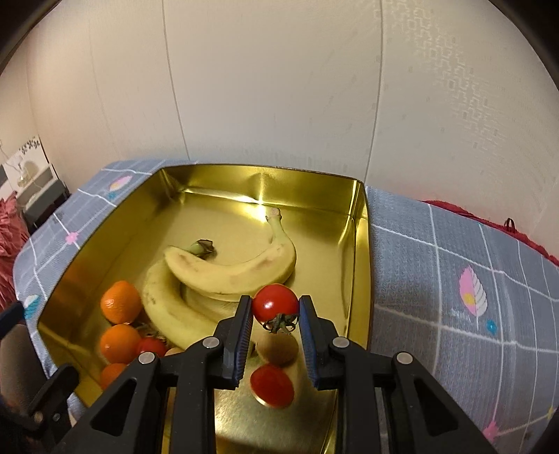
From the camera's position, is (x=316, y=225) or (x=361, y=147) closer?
(x=316, y=225)

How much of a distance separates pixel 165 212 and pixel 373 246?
10.77 inches

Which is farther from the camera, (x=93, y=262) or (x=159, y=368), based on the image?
(x=93, y=262)

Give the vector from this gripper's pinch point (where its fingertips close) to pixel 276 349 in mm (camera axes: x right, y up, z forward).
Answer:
(0, -37, 8)

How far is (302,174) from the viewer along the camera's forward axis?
22.9 cm

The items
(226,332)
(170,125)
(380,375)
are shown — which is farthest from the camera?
(170,125)

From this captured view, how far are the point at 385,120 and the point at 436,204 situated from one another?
159 mm

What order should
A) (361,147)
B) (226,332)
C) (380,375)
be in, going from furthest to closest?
(361,147)
(226,332)
(380,375)

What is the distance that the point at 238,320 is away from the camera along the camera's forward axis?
0.317 ft

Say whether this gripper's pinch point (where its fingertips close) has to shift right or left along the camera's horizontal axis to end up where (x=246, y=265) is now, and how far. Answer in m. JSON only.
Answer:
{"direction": "left", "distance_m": 0.024}

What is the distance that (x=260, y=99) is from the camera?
30.2 centimetres

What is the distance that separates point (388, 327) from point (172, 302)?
7.07 inches

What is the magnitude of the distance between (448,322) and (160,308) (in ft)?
0.85

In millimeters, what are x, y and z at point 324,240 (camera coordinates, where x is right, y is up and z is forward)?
(53, 3, 225)

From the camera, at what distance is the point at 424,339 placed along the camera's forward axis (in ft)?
0.46

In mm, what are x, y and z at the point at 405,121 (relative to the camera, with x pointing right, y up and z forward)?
(189, 178, 232)

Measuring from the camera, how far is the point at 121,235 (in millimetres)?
227

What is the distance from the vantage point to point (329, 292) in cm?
18.3

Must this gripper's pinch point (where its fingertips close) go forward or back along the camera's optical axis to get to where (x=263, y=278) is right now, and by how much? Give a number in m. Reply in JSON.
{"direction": "forward", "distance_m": 0.039}

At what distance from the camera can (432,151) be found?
0.24 meters

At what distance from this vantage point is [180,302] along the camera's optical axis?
0.518 ft

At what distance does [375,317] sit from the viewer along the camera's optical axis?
0.537 ft

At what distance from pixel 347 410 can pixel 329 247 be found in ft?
0.60

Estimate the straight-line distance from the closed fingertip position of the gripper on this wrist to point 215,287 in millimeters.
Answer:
59

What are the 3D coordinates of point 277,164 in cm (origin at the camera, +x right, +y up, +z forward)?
(0.5, 14.9, 38.4)

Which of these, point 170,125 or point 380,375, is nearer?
point 380,375

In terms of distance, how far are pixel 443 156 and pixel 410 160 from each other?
2.35 inches
